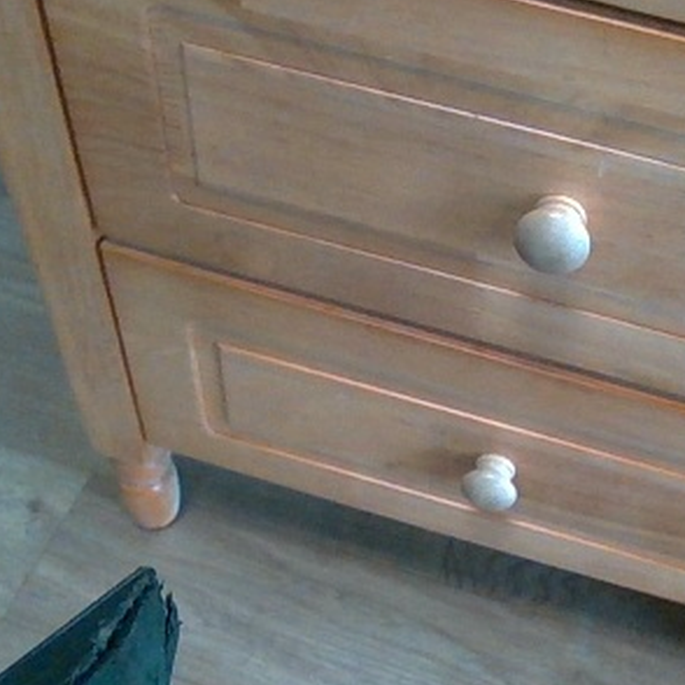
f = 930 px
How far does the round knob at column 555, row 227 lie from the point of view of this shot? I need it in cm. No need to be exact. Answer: around 30 cm
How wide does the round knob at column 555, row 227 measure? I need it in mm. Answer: around 23 mm
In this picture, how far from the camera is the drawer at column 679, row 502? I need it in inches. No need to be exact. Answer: around 16 in
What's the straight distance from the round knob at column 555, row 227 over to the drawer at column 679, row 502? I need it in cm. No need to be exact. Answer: around 17 cm
